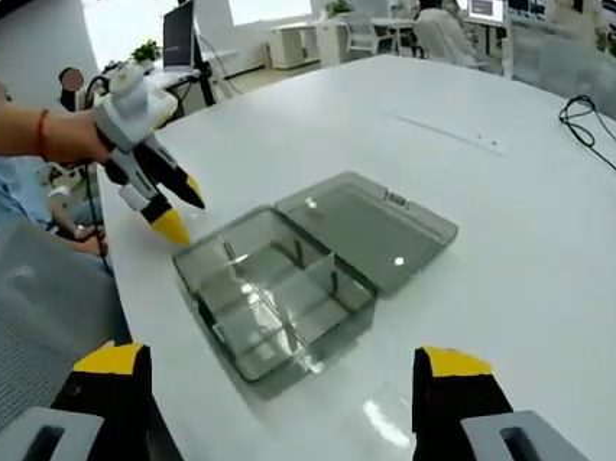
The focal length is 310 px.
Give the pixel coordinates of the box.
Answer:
(274, 295)

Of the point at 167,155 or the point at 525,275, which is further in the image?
the point at 167,155

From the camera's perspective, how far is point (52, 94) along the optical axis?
300.1 cm

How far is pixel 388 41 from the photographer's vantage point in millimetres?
2981

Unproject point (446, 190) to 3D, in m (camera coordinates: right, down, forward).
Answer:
(0.182, -0.051, 0.371)

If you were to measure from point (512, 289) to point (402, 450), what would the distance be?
0.18m

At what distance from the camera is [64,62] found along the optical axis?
9.493ft

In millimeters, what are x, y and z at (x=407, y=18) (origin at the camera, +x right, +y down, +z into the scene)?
(1345, -2701, 3106)

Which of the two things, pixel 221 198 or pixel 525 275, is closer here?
pixel 525 275

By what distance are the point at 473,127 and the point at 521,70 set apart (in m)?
1.29

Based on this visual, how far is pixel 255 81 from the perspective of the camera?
398.2 centimetres

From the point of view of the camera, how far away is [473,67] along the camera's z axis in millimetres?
1621

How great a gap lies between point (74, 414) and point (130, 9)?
16.819 ft

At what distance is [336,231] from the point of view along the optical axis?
300 millimetres

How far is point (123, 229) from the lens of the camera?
397 millimetres

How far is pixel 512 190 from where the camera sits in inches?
13.78

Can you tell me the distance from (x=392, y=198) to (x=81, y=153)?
340 millimetres

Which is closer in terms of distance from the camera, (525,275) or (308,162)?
(525,275)
